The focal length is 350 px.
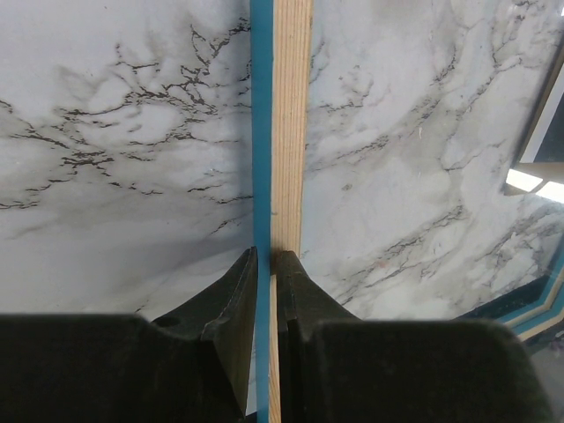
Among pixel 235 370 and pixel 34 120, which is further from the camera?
pixel 34 120

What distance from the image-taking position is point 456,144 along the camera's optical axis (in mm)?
202

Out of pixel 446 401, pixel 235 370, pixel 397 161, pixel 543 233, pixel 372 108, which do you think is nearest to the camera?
pixel 446 401

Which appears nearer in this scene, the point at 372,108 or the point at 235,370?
the point at 235,370

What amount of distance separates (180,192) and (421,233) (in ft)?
0.516

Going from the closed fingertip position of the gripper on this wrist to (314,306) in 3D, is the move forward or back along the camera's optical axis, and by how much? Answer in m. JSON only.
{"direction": "back", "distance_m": 0.064}

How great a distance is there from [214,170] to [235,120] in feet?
0.072

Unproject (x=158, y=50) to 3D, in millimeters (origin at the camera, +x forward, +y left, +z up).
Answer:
(113, 42, 55)

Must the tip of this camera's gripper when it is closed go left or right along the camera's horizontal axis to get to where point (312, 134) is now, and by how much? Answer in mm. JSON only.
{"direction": "right", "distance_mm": 19}

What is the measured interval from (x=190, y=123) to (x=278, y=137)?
1.30 inches

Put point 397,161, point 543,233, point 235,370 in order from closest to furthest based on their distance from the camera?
point 235,370, point 397,161, point 543,233

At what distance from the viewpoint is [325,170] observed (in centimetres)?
16.6

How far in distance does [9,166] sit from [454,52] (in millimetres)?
195

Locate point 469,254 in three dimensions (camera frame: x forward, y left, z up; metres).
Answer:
(0.263, -0.142, -0.030)

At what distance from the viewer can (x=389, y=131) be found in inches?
6.83

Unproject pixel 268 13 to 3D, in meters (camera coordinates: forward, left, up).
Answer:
(0.119, 0.006, 0.070)

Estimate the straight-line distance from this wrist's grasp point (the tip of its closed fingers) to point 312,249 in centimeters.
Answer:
4.2

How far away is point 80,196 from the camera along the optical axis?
12.2 cm

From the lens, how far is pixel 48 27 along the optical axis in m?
0.099

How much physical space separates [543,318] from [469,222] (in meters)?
0.224

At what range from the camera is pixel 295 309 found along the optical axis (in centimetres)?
8.3

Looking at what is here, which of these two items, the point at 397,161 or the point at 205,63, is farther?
the point at 397,161

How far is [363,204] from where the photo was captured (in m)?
0.188

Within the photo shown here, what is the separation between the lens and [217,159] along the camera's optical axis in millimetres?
139

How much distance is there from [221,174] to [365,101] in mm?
75

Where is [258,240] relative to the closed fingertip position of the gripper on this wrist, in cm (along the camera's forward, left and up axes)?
(0.9, 0.5, 0.8)

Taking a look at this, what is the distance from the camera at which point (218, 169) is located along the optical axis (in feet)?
0.463
